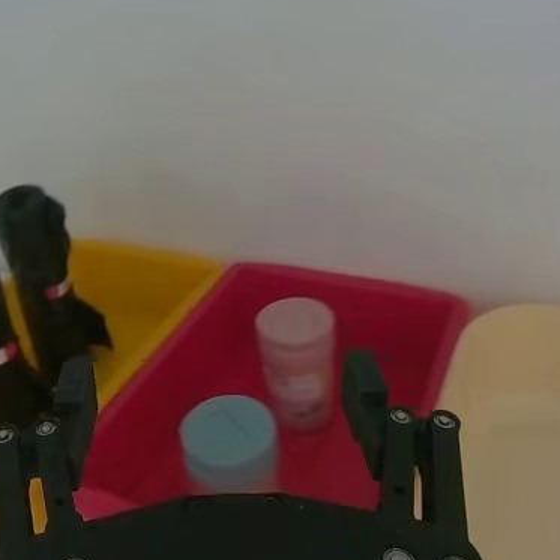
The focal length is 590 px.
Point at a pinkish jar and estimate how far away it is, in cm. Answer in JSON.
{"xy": [296, 359], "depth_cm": 37.0}
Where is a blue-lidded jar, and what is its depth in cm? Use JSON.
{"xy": [225, 436], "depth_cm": 30.4}
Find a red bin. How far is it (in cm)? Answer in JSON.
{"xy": [418, 310], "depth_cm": 41.5}
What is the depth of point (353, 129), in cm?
40.3
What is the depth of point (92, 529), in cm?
10.7
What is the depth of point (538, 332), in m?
0.38
